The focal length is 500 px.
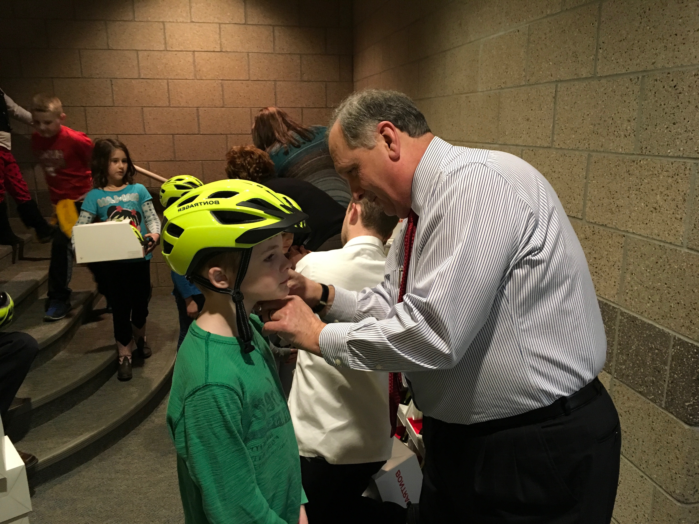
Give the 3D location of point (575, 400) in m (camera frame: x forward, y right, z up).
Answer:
(1.27, 0.57, -0.35)

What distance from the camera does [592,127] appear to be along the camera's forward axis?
188 centimetres

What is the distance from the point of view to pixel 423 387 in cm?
135

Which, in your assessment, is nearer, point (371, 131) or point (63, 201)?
point (371, 131)

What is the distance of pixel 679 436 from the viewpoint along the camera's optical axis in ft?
5.28

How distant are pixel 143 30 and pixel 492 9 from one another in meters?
4.06

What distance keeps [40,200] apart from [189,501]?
16.9ft

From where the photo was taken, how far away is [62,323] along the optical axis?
384 cm

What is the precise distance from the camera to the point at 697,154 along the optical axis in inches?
57.4

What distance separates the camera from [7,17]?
197 inches

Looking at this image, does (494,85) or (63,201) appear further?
(63,201)

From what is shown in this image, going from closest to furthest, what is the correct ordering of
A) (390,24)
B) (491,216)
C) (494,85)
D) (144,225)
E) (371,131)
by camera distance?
(491,216), (371,131), (494,85), (144,225), (390,24)

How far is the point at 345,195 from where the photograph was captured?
359 cm

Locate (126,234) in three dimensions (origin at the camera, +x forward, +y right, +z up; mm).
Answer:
(3170, -1405, 172)

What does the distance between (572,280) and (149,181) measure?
5.23 meters

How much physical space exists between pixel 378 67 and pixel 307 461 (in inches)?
158

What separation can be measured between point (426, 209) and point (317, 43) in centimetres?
507

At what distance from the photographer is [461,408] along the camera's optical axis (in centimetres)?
128

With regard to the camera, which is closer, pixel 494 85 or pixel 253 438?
pixel 253 438

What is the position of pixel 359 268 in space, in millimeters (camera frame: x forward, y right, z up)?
(1765, 34, -23)

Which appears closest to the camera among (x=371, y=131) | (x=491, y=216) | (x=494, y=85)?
(x=491, y=216)

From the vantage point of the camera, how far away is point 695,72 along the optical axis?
4.79 ft

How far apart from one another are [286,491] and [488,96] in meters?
2.26
